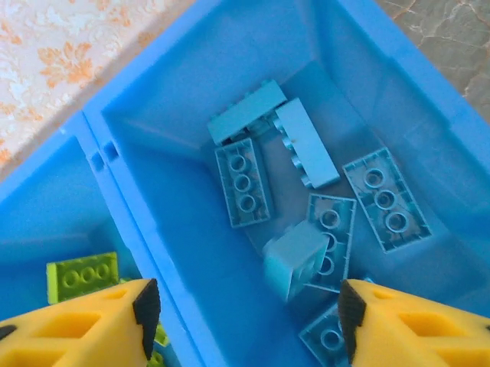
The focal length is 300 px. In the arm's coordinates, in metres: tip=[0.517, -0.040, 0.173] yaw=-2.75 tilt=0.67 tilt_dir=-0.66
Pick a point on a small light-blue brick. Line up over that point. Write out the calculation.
Small light-blue brick: pixel (295, 261)
Where the gripper would land: (309, 253)
Gap right in the picture ≈ -0.007 m
Gap up in the picture ≈ -0.005 m
Picture right, in the arm's axes = (cos(yaw), sin(yaw)) = (cos(-2.75), sin(-2.75)) = (-0.924, -0.382)
Picture up, in the arm's axes = (-sin(yaw), cos(yaw)) = (0.382, -0.924)
Move = gap right × picture right + gap up × picture up = -0.007 × (-0.924, -0.382) + (-0.005) × (0.382, -0.924) = (0.005, 0.007) m
Goal = tip + move = (0.517, -0.040) + (0.005, 0.007) = (0.522, -0.033) m
Length of the move = √(0.005² + 0.007²) = 0.009 m
Already lined up (within 0.02 m)? 0.009 < 0.02, so yes
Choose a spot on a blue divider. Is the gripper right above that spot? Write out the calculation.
Blue divider: pixel (130, 222)
Where the gripper would land: (309, 253)
Gap right in the picture ≈ -0.080 m
Gap up in the picture ≈ 0.021 m
Picture right, in the arm's axes = (cos(yaw), sin(yaw)) = (cos(-2.75), sin(-2.75)) = (-0.924, -0.382)
Picture up, in the arm's axes = (-sin(yaw), cos(yaw)) = (0.382, -0.924)
Move = gap right × picture right + gap up × picture up = -0.080 × (-0.924, -0.382) + 0.021 × (0.382, -0.924) = (0.082, 0.011) m
Goal = tip + move = (0.517, -0.040) + (0.082, 0.011) = (0.599, -0.029) m
Length of the move = √(0.082² + 0.011²) = 0.083 m
Lined up (within 0.02 m)? 0.083 ≥ 0.02, so no
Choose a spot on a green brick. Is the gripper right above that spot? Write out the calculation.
Green brick: pixel (80, 277)
Where the gripper would land: (309, 253)
Gap right in the picture ≈ -0.192 m
Gap up in the picture ≈ -0.028 m
Picture right, in the arm's axes = (cos(yaw), sin(yaw)) = (cos(-2.75), sin(-2.75)) = (-0.924, -0.382)
Picture up, in the arm's axes = (-sin(yaw), cos(yaw)) = (0.382, -0.924)
Move = gap right × picture right + gap up × picture up = -0.192 × (-0.924, -0.382) + (-0.028) × (0.382, -0.924) = (0.167, 0.099) m
Goal = tip + move = (0.517, -0.040) + (0.167, 0.099) = (0.684, 0.059) m
Length of the move = √(0.167² + 0.099²) = 0.194 m
Lined up (within 0.02 m)? 0.194 ≥ 0.02, so no
